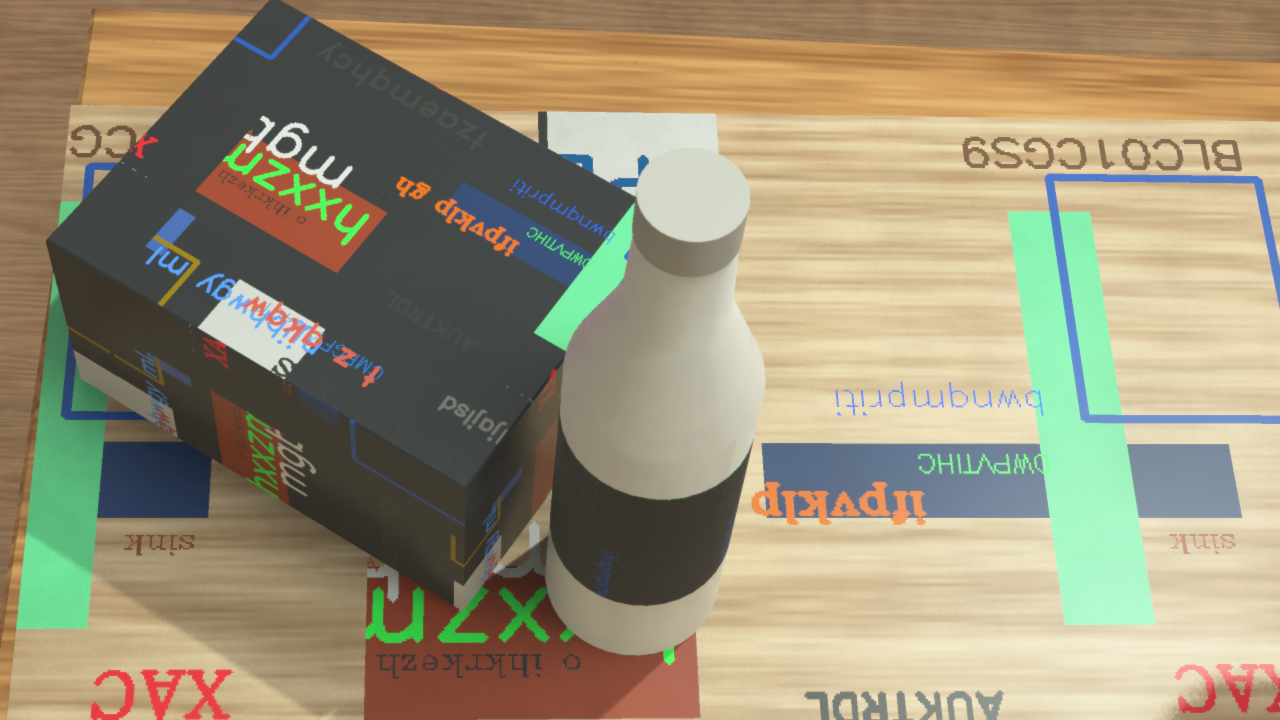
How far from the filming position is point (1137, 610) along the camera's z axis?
0.83m

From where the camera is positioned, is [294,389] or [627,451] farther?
[294,389]

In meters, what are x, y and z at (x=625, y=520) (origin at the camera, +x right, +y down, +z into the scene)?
(-0.004, 0.049, 0.724)

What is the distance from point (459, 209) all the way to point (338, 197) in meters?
0.04

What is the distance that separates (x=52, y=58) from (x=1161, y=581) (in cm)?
129.7

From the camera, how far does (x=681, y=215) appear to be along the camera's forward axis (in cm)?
62.1

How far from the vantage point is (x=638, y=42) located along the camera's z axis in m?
0.94

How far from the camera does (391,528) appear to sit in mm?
791

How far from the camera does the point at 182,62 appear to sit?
0.92 m

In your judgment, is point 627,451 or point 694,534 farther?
point 694,534

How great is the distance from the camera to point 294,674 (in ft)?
2.61

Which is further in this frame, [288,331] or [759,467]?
[759,467]

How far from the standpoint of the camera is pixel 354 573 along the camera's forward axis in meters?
0.82

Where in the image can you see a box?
(346, 294)

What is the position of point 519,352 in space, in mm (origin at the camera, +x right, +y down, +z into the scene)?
(-38, -2, 761)

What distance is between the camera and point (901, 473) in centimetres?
85.1

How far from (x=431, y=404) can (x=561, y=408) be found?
0.05 meters

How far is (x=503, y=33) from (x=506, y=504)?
0.23 m
